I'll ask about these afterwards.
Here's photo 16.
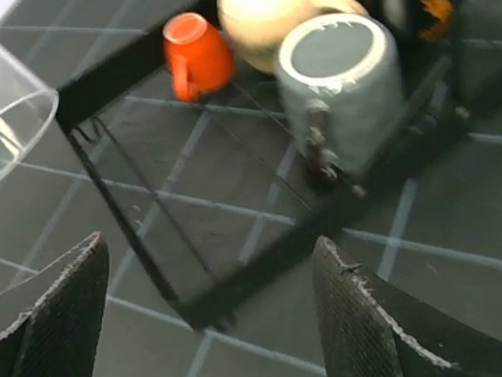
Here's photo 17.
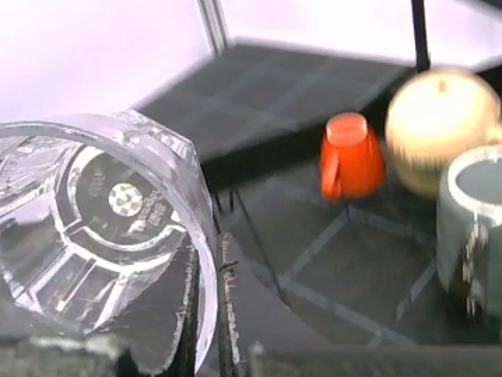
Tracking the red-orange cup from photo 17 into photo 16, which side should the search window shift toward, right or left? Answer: Left
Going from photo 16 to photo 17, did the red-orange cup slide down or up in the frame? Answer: Down
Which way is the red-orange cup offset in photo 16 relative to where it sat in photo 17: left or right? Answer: Left
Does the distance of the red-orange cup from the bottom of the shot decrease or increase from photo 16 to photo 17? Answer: Decrease
